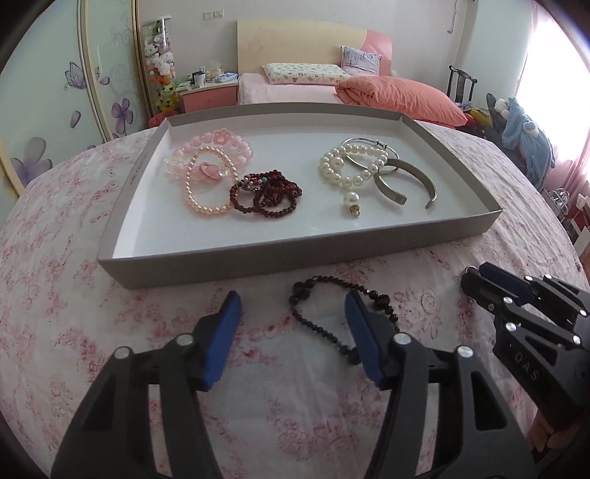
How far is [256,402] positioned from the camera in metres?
0.090

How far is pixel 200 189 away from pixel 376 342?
171 millimetres

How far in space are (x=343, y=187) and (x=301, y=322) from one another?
0.121 metres

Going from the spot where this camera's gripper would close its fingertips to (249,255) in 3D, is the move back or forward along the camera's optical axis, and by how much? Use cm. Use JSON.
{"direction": "back", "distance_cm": 1.9}

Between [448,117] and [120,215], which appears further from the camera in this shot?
[448,117]

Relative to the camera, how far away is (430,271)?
0.467ft

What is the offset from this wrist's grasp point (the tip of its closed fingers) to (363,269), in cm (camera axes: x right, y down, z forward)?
(4.5, -1.6, 1.0)

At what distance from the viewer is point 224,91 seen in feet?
4.555

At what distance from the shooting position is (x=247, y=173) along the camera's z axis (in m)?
0.192

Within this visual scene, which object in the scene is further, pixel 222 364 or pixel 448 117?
pixel 448 117

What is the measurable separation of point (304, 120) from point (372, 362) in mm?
265

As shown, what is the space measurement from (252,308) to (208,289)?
2.9 centimetres

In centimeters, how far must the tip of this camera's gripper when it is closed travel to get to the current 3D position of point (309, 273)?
1.8

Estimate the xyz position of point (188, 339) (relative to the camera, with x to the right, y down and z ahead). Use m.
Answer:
(-0.040, 0.037, 0.073)

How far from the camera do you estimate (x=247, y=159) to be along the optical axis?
0.200 meters

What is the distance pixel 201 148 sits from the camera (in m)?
0.176

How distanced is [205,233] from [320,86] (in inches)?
65.03

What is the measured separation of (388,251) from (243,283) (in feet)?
0.315

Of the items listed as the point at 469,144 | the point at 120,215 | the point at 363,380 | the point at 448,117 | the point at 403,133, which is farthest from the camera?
the point at 448,117

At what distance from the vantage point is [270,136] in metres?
0.236

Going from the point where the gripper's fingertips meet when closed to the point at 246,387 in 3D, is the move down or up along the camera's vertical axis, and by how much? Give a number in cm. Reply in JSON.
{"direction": "down", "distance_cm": 3.9}

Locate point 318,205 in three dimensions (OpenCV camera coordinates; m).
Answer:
(0.019, -0.027, 0.172)

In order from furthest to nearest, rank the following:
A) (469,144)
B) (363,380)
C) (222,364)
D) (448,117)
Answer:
(448,117), (469,144), (363,380), (222,364)

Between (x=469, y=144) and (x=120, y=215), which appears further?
(x=469, y=144)

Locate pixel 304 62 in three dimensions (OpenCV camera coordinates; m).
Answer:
(0.086, -1.565, 1.532)

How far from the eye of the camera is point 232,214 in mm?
162

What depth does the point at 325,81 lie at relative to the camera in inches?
53.42
